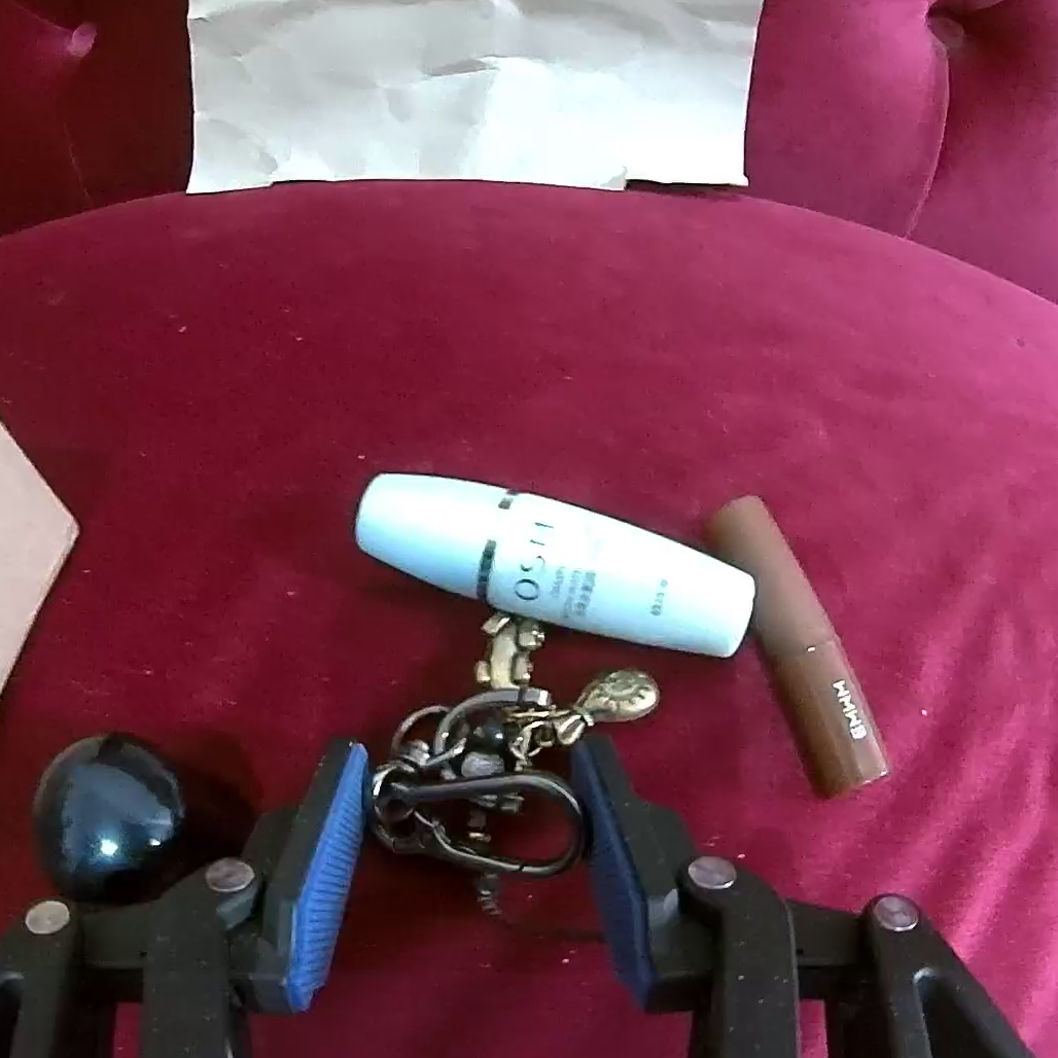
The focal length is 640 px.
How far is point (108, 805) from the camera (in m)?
0.094
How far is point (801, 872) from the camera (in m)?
0.116
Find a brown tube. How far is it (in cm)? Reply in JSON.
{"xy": [802, 642], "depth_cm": 12.6}
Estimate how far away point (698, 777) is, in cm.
12.8
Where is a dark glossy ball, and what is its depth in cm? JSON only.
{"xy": [109, 819], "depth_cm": 9.3}
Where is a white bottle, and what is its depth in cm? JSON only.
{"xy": [551, 559], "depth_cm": 12.9}
